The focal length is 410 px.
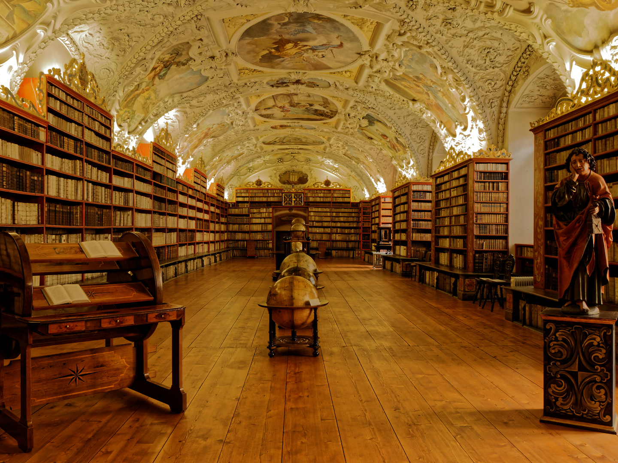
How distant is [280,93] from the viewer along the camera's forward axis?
14762 millimetres

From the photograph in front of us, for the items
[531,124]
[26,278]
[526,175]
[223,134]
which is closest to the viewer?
[26,278]

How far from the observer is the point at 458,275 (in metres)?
10.3

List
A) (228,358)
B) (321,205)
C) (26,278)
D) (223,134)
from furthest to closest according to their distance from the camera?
(321,205), (223,134), (228,358), (26,278)

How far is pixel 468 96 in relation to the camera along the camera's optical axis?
10.3 m

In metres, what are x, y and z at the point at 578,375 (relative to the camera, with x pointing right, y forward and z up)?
(2.16, 3.36, -1.16)

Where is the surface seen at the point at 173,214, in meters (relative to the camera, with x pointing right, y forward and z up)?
(-5.11, 15.46, 0.62)

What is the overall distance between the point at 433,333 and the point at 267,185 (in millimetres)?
21879

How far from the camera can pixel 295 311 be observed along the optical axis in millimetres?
5193

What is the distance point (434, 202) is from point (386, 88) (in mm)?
3939

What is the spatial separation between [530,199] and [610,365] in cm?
792

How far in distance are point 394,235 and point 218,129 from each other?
891 cm

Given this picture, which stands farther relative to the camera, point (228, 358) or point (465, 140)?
point (465, 140)

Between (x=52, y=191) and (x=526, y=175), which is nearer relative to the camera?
(x=52, y=191)

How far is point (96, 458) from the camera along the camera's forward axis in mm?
2726

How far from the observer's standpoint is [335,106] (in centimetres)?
1619

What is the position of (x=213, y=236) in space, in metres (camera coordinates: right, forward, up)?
(-5.31, 22.71, -0.27)

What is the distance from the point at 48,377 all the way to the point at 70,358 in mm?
210

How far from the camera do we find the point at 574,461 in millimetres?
2798

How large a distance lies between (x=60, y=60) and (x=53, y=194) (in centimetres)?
283

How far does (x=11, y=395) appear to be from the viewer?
3.33 metres

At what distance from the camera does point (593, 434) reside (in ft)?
10.6

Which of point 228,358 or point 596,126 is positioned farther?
point 596,126
